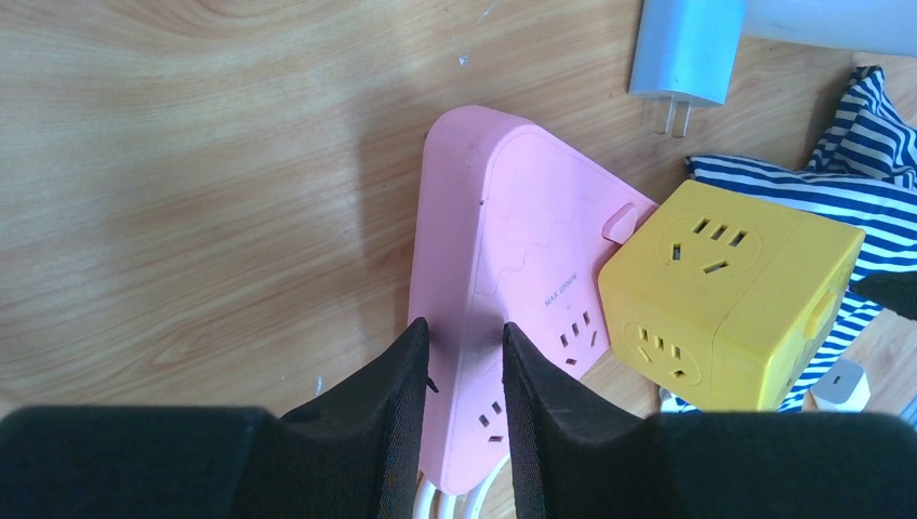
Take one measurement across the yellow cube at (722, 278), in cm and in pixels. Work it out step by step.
Actual size ≈ 7.3 cm
Opposite edges: (682, 396), (751, 198)
Size in the image = √((751 - 682)² + (396 - 198)²) = 210 px
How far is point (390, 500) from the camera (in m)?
0.072
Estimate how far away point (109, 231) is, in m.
0.123
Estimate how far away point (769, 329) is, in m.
0.131
